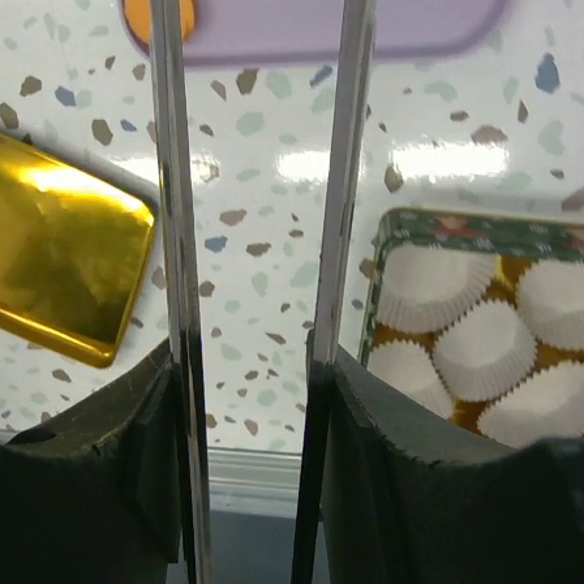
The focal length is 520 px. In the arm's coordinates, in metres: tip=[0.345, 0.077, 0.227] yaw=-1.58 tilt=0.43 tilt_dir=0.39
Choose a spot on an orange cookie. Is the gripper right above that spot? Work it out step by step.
Orange cookie: pixel (137, 0)
Spot straight below the gripper: (312, 154)
Error right in the image ≈ -0.104 m
Error up in the image ≈ 0.091 m
Image right, in the arm's axes = (cos(yaw), sin(yaw)) = (cos(-1.58), sin(-1.58)) = (-0.009, -1.000)
Image up, in the arm's axes = (-sin(yaw), cos(yaw)) = (1.000, -0.009)
Move = error right * image right + error up * image up = -0.104 * (-0.009, -1.000) + 0.091 * (1.000, -0.009) = (0.092, 0.103) m
Goal = tip + move = (0.345, 0.077) + (0.092, 0.103) = (0.437, 0.180) m
Length of the move = sqrt(0.092^2 + 0.103^2) = 0.138 m
Lined up (within 0.02 m)? 0.138 >= 0.02, so no
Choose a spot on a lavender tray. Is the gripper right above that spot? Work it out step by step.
Lavender tray: pixel (267, 11)
Spot straight below the gripper: (312, 154)
Error right in the image ≈ -0.030 m
Error up in the image ≈ 0.086 m
Image right, in the arm's axes = (cos(yaw), sin(yaw)) = (cos(-1.58), sin(-1.58)) = (-0.009, -1.000)
Image up, in the arm's axes = (-sin(yaw), cos(yaw)) = (1.000, -0.009)
Move = error right * image right + error up * image up = -0.030 * (-0.009, -1.000) + 0.086 * (1.000, -0.009) = (0.086, 0.029) m
Goal = tip + move = (0.345, 0.077) + (0.086, 0.029) = (0.431, 0.106) m
Length of the move = sqrt(0.086^2 + 0.029^2) = 0.091 m
Lined up (within 0.02 m)? 0.091 >= 0.02, so no
